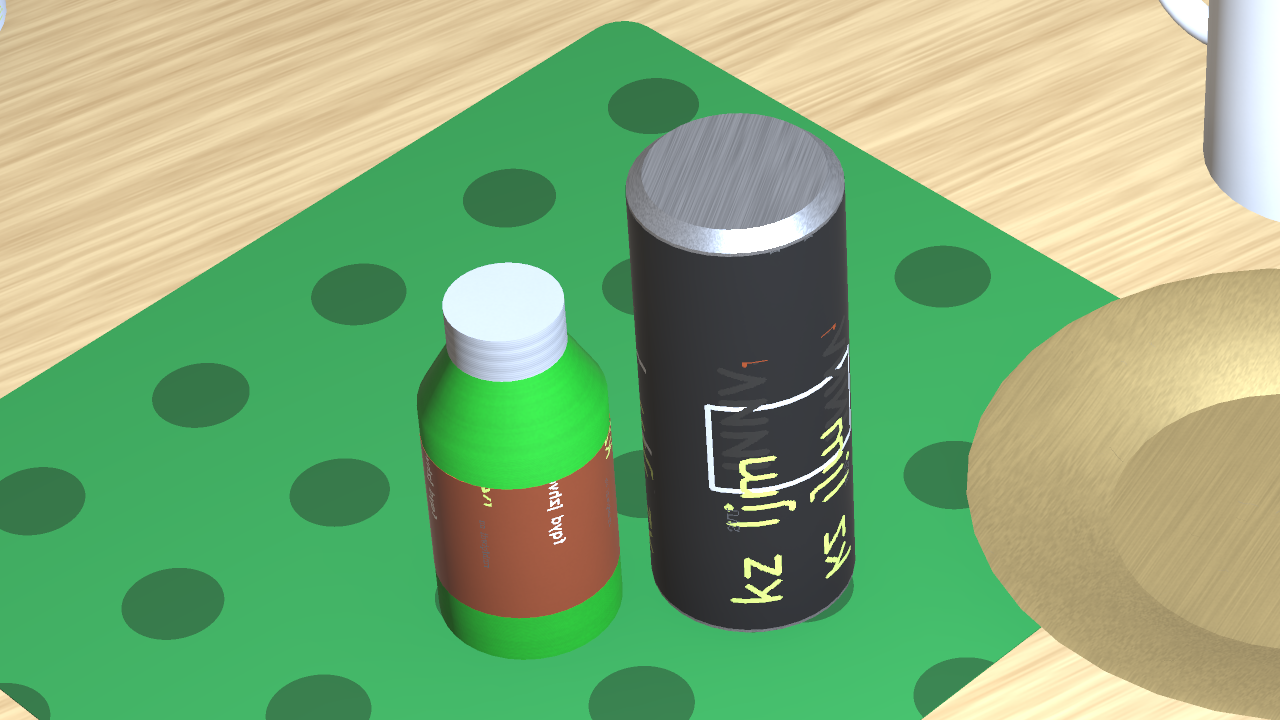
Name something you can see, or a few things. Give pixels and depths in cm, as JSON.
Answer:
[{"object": "can", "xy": [744, 369], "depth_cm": 107.4}]

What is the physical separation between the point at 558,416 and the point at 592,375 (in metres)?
0.017

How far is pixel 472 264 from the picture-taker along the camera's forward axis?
125.6 cm

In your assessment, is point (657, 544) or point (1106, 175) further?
point (1106, 175)

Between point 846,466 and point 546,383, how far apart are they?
3.29 inches

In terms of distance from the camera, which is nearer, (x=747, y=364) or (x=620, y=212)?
(x=747, y=364)

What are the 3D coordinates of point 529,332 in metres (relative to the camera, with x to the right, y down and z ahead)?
(-0.027, -0.007, 1.078)

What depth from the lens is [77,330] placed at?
4.079 ft

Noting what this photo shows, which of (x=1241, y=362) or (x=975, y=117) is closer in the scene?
(x=1241, y=362)

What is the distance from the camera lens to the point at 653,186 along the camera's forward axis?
3.491ft

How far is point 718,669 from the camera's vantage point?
112.9 centimetres

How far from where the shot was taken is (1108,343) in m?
1.194

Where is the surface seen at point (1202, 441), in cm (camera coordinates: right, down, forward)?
(15.0, 2.2, 117.8)

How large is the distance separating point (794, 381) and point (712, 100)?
242 mm

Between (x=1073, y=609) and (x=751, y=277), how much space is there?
133 mm

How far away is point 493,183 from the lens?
1.283 meters

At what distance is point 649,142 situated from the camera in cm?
129.4

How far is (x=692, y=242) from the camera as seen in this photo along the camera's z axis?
1.052 metres
